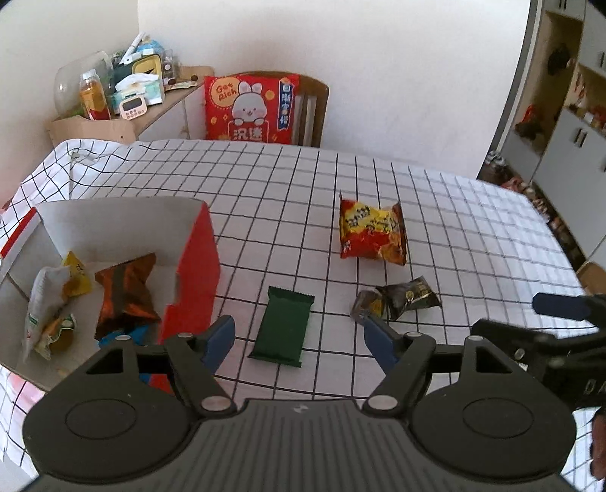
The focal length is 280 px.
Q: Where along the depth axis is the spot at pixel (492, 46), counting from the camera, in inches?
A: 28.2 in
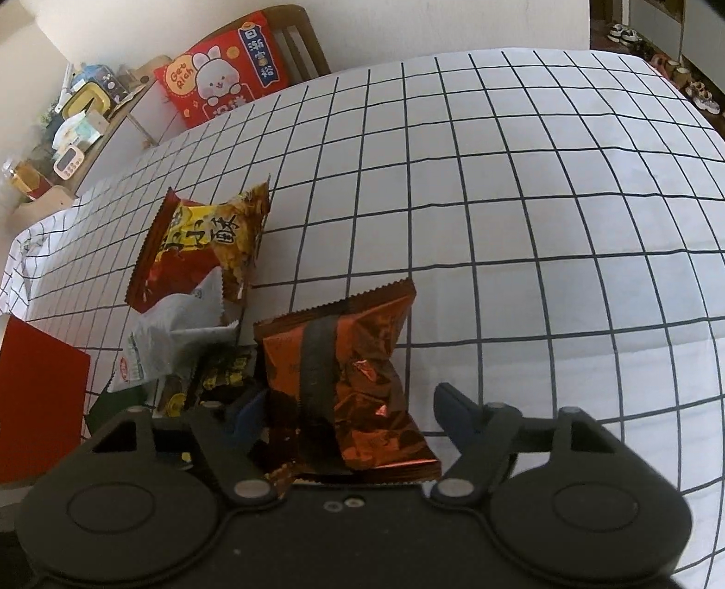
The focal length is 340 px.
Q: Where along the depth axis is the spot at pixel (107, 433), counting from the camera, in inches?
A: 2.5 in
